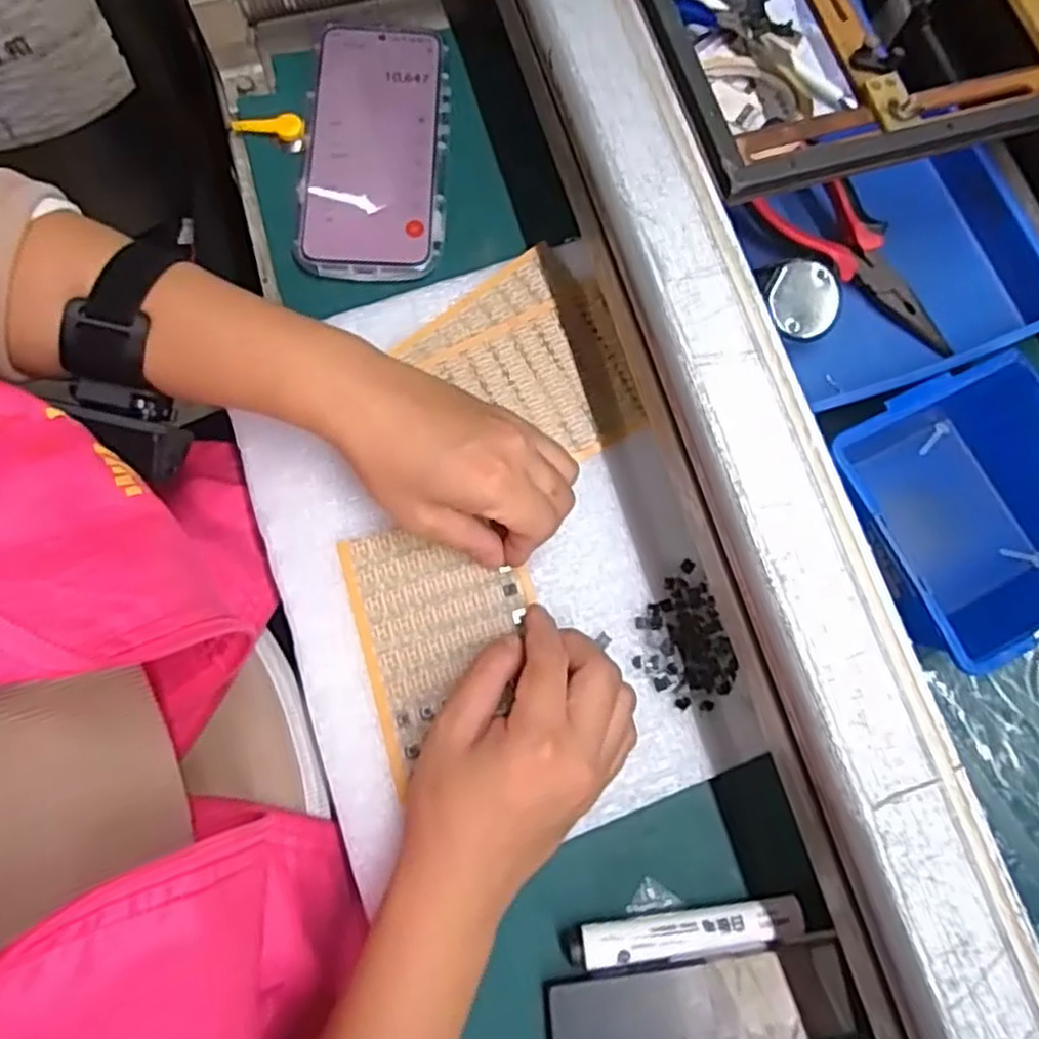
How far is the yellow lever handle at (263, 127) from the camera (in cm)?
44.8
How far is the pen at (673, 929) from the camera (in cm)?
33.7
